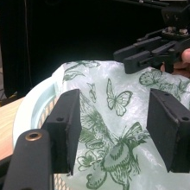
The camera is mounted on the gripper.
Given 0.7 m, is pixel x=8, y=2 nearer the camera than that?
No.
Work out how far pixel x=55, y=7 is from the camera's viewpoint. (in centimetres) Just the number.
145.3
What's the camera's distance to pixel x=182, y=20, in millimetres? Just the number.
282
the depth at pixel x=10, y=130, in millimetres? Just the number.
500
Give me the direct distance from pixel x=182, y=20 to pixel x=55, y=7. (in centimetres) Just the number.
137.5
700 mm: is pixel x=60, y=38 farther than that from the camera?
Yes.
